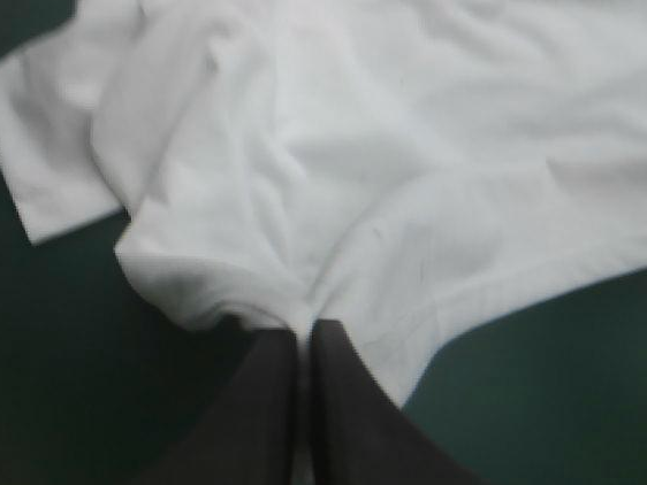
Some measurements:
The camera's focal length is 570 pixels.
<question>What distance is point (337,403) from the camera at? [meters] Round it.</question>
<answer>0.09m</answer>
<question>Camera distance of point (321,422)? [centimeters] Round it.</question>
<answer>9cm</answer>
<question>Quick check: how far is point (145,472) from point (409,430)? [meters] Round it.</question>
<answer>0.03m</answer>
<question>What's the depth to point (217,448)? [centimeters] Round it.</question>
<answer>7cm</answer>
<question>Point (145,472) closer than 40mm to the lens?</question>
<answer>no</answer>
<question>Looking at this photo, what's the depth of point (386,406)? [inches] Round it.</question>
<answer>3in</answer>
